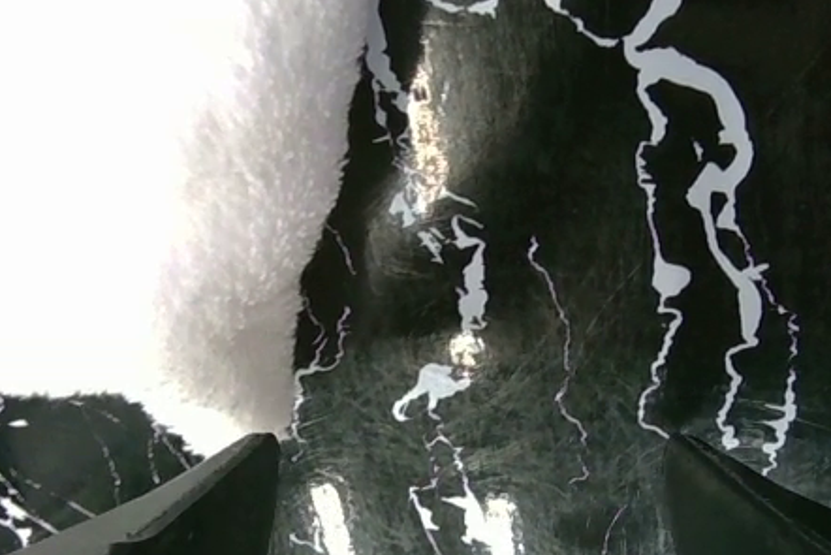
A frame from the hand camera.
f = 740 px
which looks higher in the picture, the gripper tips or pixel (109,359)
Pixel (109,359).
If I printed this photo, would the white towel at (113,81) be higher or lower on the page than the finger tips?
Higher.
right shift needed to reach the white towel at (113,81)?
Nope.
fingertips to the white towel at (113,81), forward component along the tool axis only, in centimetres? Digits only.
3.3
